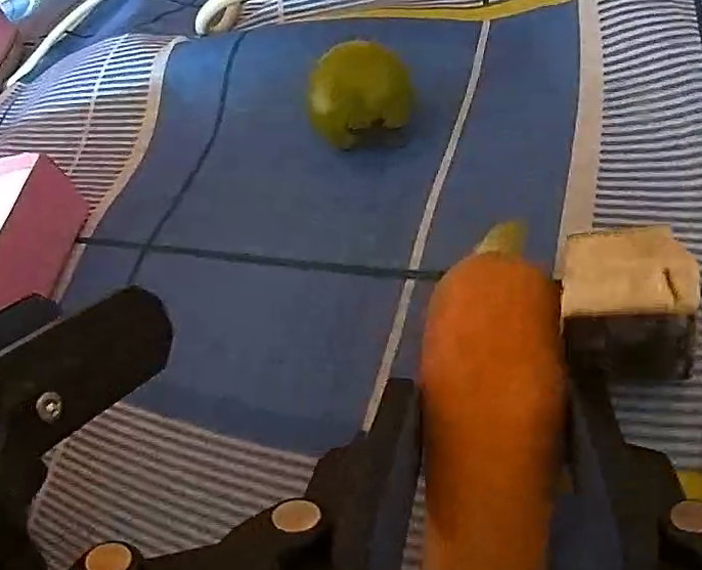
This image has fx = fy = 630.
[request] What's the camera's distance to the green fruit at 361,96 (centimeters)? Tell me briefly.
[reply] 17.9 cm from the camera.
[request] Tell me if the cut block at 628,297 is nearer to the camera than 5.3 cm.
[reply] No.
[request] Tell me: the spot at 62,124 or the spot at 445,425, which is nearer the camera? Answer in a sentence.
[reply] That's the spot at 445,425.
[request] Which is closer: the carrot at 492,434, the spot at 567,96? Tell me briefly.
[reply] the carrot at 492,434
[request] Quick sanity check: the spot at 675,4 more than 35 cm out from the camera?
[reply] No.
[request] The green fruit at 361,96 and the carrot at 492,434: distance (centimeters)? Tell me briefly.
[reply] Roughly 11.1 cm.
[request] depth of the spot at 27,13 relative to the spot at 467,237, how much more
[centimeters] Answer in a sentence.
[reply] The gap is 27.9 cm.
